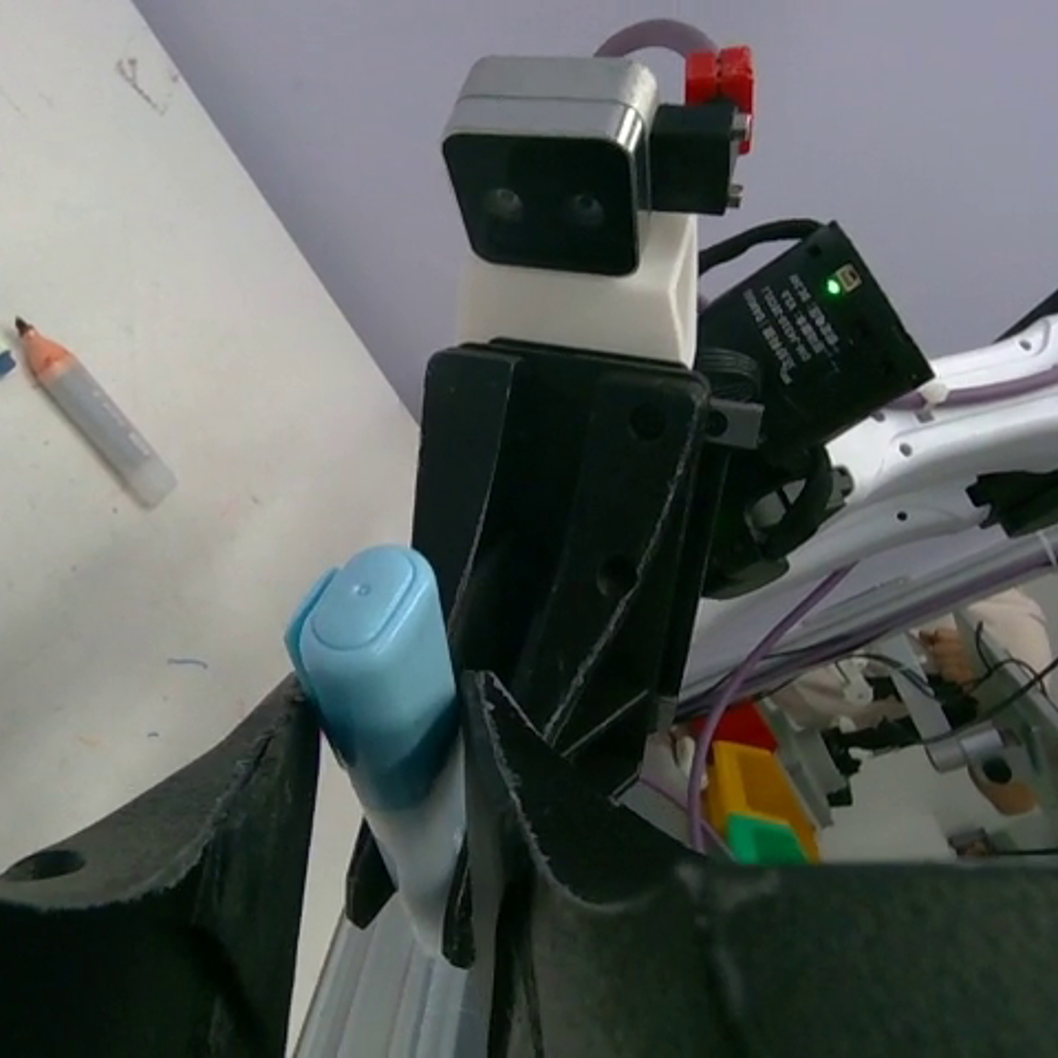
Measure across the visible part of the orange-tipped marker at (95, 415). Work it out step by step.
Actual span ~ 10.2 cm
Endpoints: (16, 321), (164, 496)
Span in pixels = sqrt((164 - 16)**2 + (496 - 321)**2) = 229 px
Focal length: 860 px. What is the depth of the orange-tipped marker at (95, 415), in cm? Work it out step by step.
Depth = focal length * actual span / span in pixels = 860 * 10.2 / 229 = 38.3 cm
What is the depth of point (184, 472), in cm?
45.5
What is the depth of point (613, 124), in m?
0.16
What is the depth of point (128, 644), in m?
0.37
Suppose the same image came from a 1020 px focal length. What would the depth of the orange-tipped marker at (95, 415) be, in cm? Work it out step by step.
Depth = focal length * actual span / span in pixels = 1020 * 10.2 / 229 = 45.4 cm
